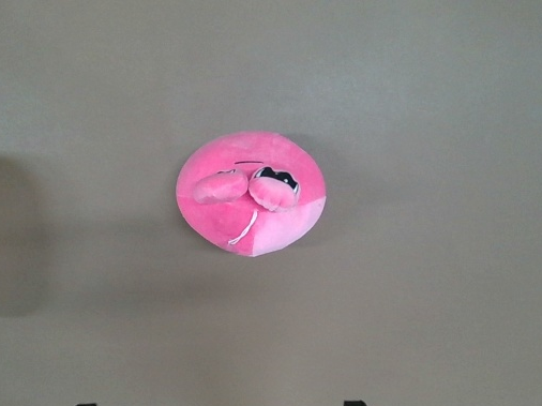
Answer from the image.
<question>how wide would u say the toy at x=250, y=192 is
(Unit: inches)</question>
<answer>6.5 in.</answer>
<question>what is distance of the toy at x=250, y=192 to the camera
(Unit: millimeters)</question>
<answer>447 mm.</answer>
